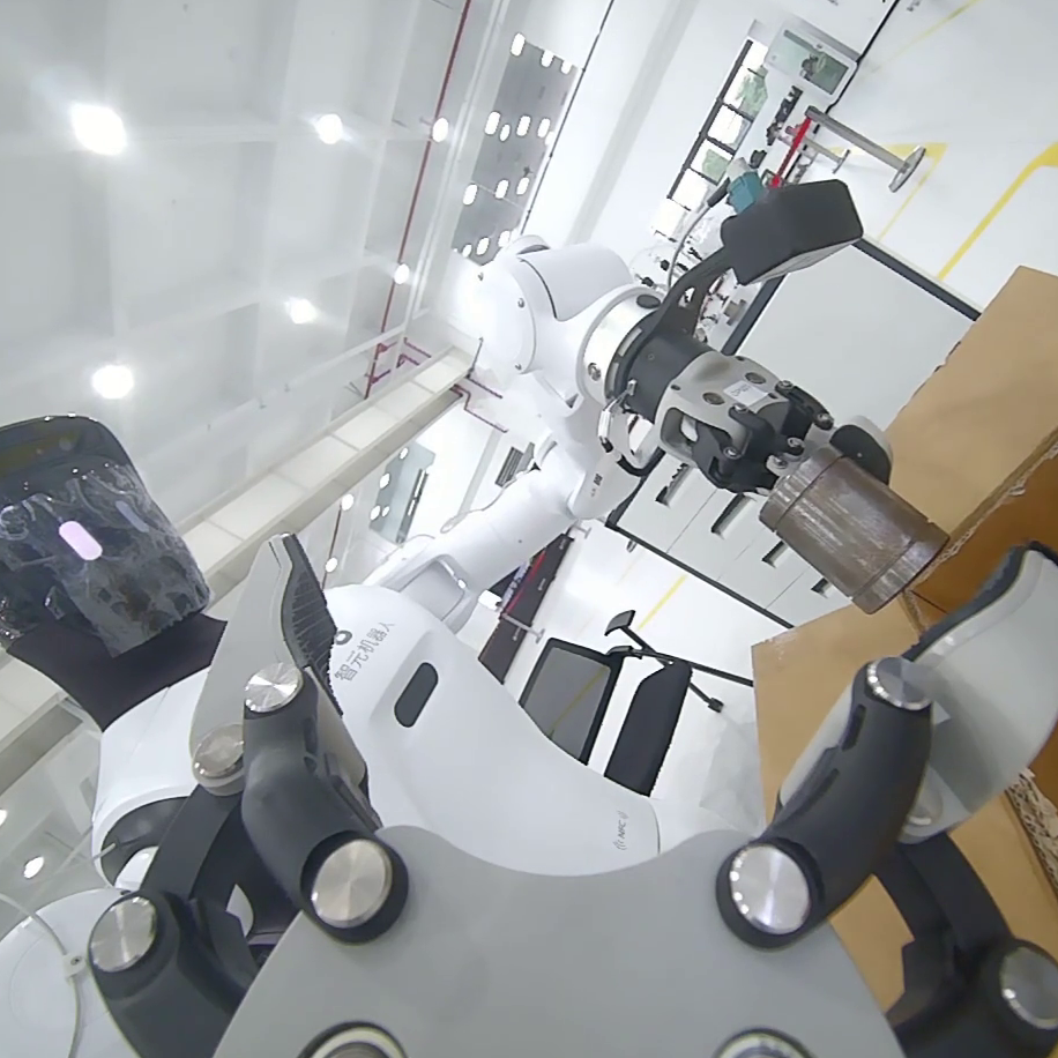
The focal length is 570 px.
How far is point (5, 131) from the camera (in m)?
2.525
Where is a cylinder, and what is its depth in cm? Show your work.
Pixel: (842, 519)
Edge pixels: (814, 568), (885, 485)
Size in the image = sqrt((885 - 814)**2 + (568 - 485)**2) = 109 px
Real size ~ 5.0 cm
Depth = focal length * real size / size in the image = 570 * 5.0 / 109 = 26.1 cm
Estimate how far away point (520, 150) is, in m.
5.459
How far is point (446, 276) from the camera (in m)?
6.134
